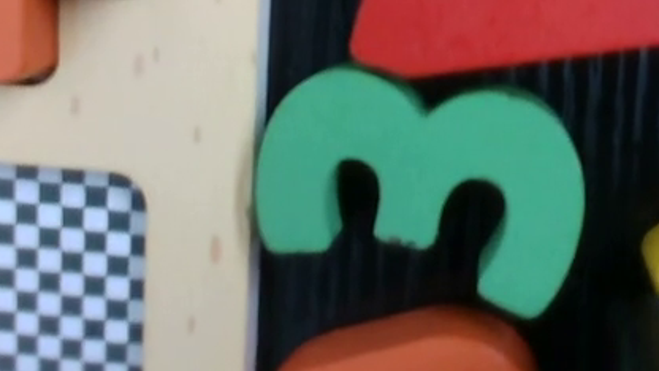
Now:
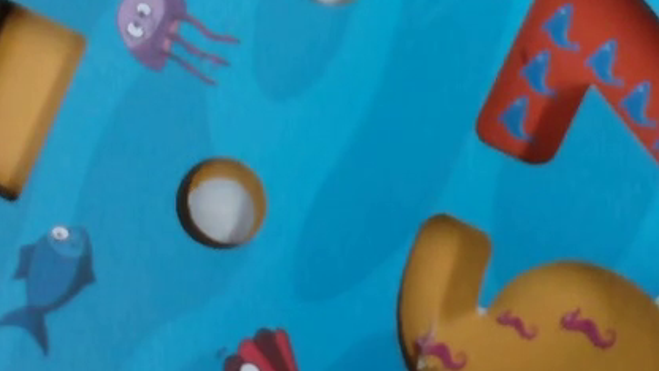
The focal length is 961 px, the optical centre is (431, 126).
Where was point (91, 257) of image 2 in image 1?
out of view
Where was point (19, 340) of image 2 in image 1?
out of view
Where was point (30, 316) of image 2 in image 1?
out of view
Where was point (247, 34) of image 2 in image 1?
out of view
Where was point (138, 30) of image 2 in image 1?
out of view
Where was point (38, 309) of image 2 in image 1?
out of view
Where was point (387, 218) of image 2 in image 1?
out of view
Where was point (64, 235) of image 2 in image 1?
out of view
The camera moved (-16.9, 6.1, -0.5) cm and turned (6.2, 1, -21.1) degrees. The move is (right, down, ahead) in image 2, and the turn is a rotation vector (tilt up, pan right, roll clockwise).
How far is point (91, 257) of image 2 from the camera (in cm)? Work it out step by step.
In image 1: out of view, so can't triangulate
Depth ≈ 13.1 cm
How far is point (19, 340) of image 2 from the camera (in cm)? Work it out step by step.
In image 1: out of view, so can't triangulate
Depth ≈ 13.2 cm
